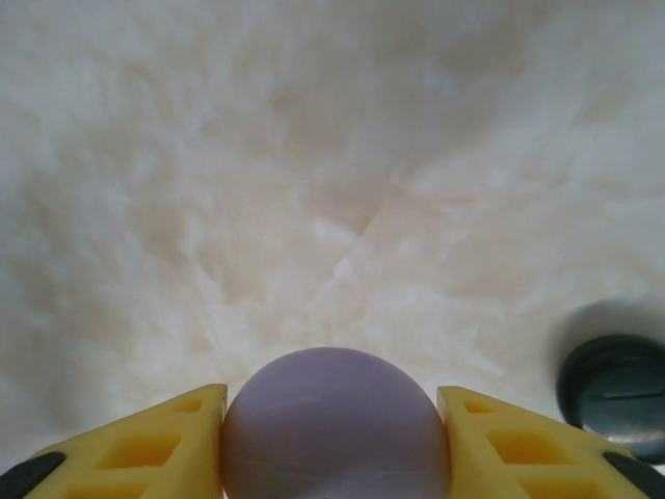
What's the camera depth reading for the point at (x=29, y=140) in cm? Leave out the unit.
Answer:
29.4
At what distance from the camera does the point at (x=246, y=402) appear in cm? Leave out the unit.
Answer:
8.4
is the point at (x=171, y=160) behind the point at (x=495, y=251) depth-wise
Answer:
Yes.
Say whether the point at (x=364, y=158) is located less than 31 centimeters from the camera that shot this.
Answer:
Yes.
